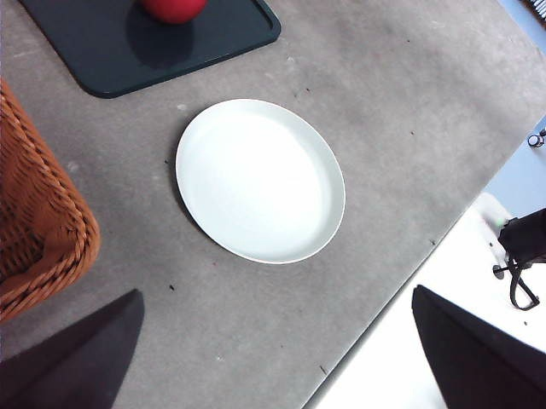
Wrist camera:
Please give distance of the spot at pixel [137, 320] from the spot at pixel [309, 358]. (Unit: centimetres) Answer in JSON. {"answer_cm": 27.8}
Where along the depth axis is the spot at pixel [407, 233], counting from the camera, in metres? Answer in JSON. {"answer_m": 0.476}
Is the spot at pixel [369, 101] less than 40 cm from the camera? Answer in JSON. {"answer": false}
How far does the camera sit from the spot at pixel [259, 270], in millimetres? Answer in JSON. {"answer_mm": 378}
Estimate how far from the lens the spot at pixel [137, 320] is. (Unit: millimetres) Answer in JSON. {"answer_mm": 119}
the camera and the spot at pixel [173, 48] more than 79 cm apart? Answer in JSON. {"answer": false}
